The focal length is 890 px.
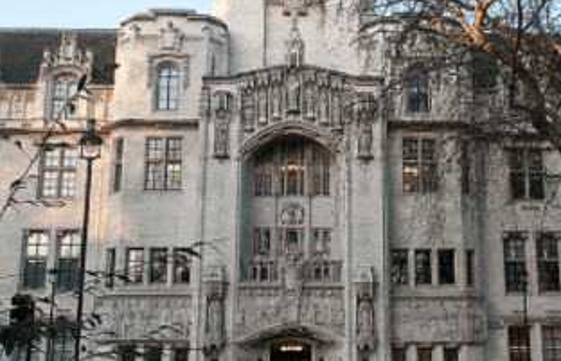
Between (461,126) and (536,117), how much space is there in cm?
278

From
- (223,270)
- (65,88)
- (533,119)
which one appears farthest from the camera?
(65,88)

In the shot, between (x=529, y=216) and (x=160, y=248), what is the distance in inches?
575

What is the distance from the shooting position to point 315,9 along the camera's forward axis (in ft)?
122

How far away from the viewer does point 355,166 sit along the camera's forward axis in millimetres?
33504

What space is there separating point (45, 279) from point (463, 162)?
19439 mm

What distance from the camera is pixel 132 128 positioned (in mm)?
35329

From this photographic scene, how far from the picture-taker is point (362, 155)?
33366 millimetres

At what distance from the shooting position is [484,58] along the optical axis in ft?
71.5

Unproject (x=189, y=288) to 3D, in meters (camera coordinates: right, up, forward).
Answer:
(-3.31, -3.94, 33.36)

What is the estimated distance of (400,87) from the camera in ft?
70.7

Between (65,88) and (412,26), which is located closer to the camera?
(412,26)

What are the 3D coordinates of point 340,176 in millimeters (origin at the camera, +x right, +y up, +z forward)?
(2302, 146, 33876)

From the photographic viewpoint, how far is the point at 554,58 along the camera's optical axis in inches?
823

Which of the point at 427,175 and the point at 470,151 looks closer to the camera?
the point at 470,151

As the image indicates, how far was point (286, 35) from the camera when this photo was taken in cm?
3711

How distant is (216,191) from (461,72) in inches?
493

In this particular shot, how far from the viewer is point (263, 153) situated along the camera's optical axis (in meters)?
35.3

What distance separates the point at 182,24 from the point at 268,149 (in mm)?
6413

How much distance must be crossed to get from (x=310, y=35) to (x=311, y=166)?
6012mm

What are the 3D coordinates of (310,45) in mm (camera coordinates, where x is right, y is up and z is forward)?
(1254, 5694, 37270)

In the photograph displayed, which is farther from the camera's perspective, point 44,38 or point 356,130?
point 44,38

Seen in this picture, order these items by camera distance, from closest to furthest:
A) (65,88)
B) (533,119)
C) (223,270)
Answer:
(533,119), (223,270), (65,88)
